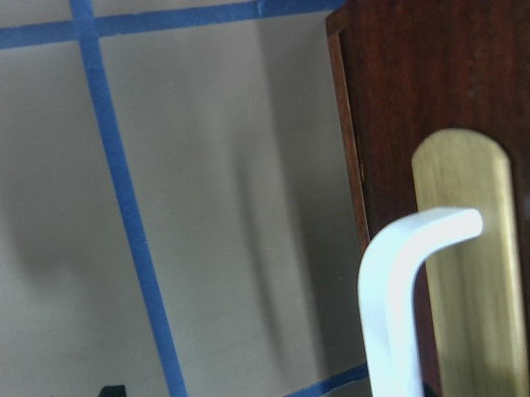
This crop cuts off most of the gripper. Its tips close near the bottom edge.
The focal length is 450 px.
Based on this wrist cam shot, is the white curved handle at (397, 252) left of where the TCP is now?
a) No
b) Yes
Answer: a)
